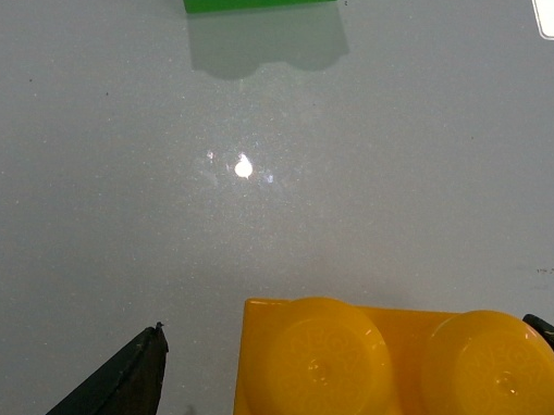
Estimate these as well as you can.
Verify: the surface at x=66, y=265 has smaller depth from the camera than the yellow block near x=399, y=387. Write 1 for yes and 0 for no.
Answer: 0
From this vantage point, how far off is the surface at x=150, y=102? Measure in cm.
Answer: 17.0 cm
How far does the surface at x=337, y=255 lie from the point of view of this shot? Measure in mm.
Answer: 145 mm
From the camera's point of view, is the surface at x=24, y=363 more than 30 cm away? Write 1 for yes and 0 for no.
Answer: 0
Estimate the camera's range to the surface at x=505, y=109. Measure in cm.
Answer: 17.2 cm
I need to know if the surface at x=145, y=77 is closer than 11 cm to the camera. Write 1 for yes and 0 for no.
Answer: 0
